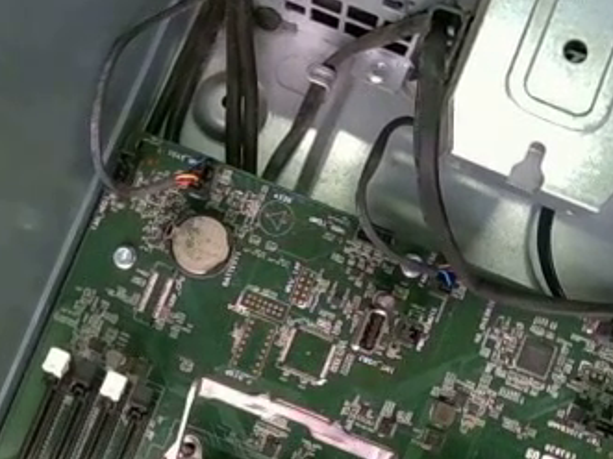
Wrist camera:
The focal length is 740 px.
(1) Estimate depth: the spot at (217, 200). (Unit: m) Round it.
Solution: About 0.26 m.
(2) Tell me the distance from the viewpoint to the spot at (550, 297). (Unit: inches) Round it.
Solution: About 10 in.
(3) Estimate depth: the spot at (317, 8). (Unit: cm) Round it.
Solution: About 26 cm.
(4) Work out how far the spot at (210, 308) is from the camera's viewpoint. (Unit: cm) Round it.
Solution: About 25 cm.
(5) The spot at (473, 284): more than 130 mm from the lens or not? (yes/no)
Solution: Yes.
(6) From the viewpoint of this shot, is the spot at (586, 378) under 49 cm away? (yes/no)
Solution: Yes.
